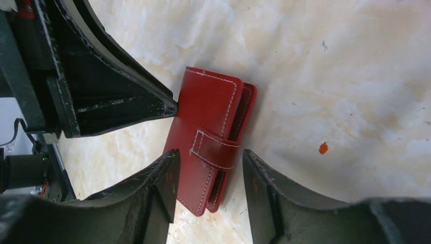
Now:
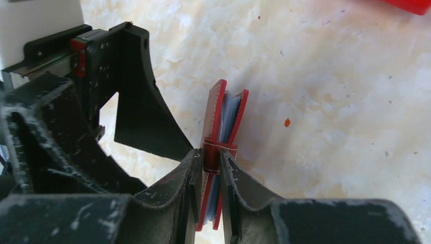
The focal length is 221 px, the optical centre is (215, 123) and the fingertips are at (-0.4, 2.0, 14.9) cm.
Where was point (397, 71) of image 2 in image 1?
out of view
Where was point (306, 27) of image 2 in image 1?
[368, 6]
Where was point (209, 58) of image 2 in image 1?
[225, 46]
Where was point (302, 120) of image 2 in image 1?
[346, 149]
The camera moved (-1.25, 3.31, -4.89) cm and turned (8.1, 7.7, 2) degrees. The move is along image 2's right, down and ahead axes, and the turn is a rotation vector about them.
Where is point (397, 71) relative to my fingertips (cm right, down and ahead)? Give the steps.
Same point in image 1: out of view, so can't triangulate
Estimated depth ≈ 15.3 cm
Right of the camera ≈ 12.8 cm
Down from the camera ≈ -3.7 cm
From the fingertips = (right, down, depth) - fingertips = (12.8, -3.7, 15.3) - (-0.4, 2.0, 14.9) = (13.2, -5.7, 0.4) cm
Is that point where the fingertips would close? no
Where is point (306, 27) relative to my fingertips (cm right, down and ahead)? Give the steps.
Same point in image 1: (368, 6)
Lens distortion: small
With the camera's turn undone = (368, 6) rotated by (-8.1, -7.7, -2) degrees = (317, 46)
Shift in y = 46 - 27 = 19 px
Pixels from centre = 46 - 123 = -77 px
Depth = (focal length × move down - pixels from centre × move ahead) / shift = (221 × 3.31 - (-77) × (-4.89)) / 19 = (731.51 - 376.53) / 19 = 354.98 / 19 = 18.7 cm
Right of the camera ≈ 7.8 cm
Down from the camera ≈ -8.3 cm
From the fingertips = (right, down, depth) - fingertips = (7.8, -8.3, 18.7) - (-0.4, 2.0, 14.9) = (8.2, -10.3, 3.8) cm
Is that point where the fingertips would close? no
